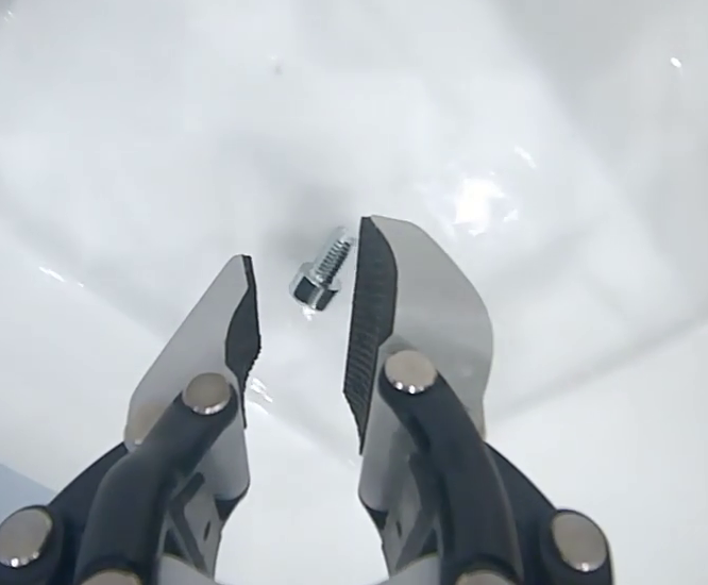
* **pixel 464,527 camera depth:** 3 inches.
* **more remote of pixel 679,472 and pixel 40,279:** Pixel 679,472.
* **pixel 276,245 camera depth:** 6 inches.
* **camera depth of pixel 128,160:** 5 inches.
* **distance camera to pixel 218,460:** 3 inches.
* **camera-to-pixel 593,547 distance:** 3 inches.
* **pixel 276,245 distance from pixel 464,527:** 4 inches.
